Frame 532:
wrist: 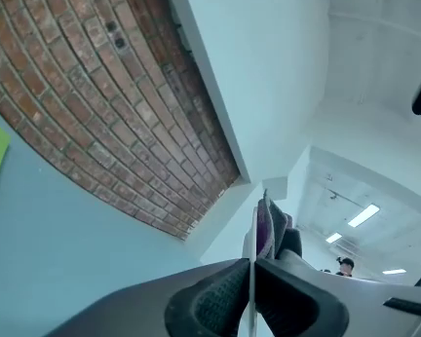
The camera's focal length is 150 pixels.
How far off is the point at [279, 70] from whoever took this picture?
81 centimeters.

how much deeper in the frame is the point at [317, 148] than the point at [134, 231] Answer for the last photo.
60 centimeters.

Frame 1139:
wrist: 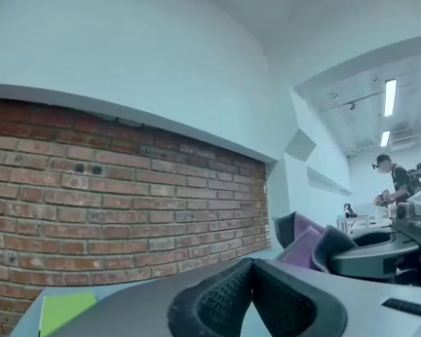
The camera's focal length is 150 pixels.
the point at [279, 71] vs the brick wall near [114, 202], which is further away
The point at [279, 71].

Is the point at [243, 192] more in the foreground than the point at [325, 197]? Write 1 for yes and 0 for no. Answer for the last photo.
1

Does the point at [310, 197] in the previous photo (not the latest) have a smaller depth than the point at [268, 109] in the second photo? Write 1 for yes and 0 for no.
0

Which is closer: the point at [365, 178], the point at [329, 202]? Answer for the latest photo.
The point at [329, 202].

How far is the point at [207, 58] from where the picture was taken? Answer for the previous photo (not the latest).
54 centimeters.

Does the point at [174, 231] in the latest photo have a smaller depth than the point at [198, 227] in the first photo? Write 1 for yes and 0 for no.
1

